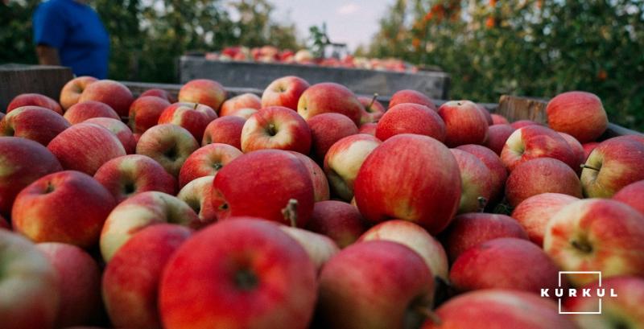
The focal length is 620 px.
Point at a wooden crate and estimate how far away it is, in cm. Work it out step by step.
Location: (312, 76)
Endpoints: (179, 68), (447, 85)
Size in pixels = √((447 - 179)² + (85 - 68)²) = 269 px
Physical size ≈ 115.0 cm
Depth = focal length · physical size / size in pixels = 620 · 115.0 / 269 = 265.1 cm
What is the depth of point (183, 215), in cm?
107.3
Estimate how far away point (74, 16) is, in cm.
261.3
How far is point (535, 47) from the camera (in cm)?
296.6
